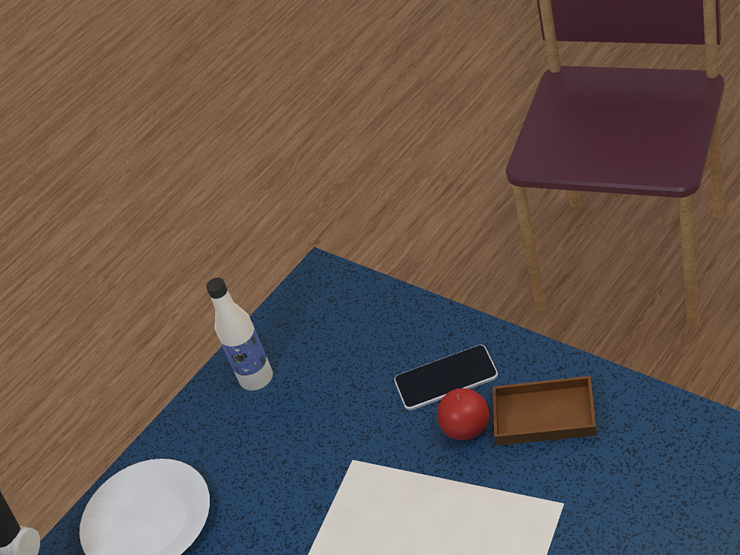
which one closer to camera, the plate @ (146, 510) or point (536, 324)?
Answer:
the plate @ (146, 510)
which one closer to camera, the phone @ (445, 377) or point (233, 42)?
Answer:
the phone @ (445, 377)
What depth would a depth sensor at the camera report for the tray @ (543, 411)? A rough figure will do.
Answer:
7 feet
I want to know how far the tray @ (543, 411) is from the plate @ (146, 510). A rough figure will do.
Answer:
2 feet
